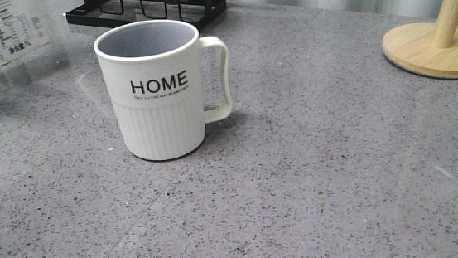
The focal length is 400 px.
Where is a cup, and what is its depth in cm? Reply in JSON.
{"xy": [149, 58], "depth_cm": 28.0}
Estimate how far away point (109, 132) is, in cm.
40.0
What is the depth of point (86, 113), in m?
0.433
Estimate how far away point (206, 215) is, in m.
0.301
